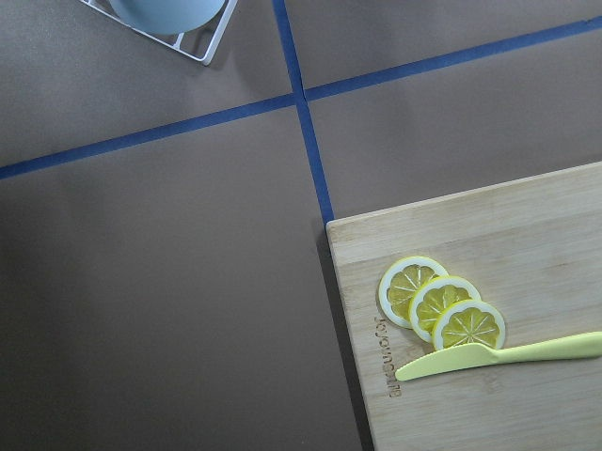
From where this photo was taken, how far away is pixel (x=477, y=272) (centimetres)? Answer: 35.8 cm.
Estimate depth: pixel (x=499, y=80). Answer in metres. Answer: 0.353 m.
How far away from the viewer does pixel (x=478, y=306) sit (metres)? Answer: 0.355 m.
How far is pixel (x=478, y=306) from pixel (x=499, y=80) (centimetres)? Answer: 18.4 cm.
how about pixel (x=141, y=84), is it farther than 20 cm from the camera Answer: Yes.
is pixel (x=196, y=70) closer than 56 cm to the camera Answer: Yes.
